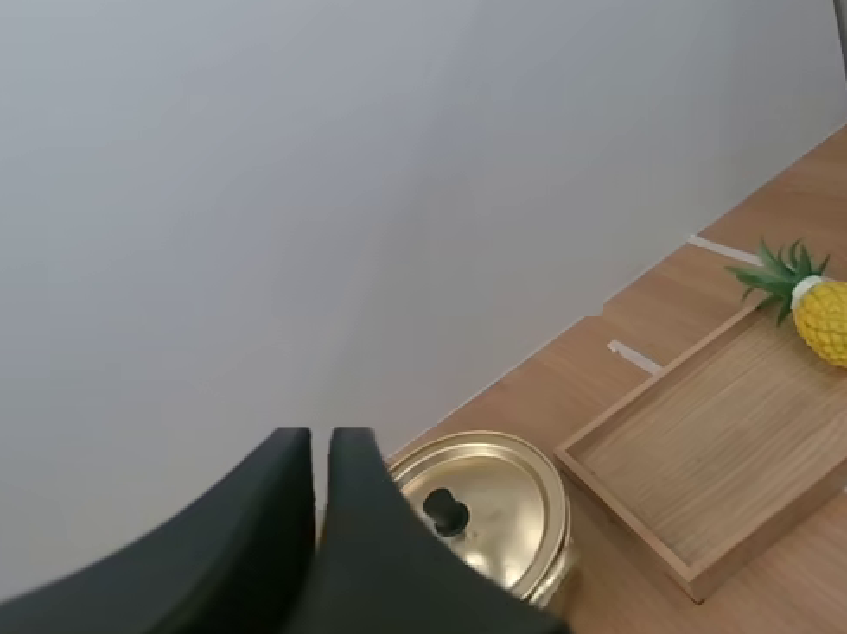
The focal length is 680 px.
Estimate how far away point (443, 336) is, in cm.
65.6
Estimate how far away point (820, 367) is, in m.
0.568
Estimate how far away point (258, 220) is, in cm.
55.8
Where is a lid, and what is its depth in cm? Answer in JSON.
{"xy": [488, 491], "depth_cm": 54.8}
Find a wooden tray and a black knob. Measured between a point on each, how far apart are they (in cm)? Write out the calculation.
Wooden tray: pixel (711, 460), depth ≈ 55.0 cm
Black knob: pixel (445, 508), depth ≈ 52.1 cm
Offset across the image ≈ 22.3 cm
Depth offset = 55.0 − 52.1 = 2.9 cm
Straight-line distance = √(offset across the image² + depth offset²) = √(22.3² + 2.9²) = 22.5 cm
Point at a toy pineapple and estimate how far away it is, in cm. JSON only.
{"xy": [844, 322], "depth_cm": 51.7}
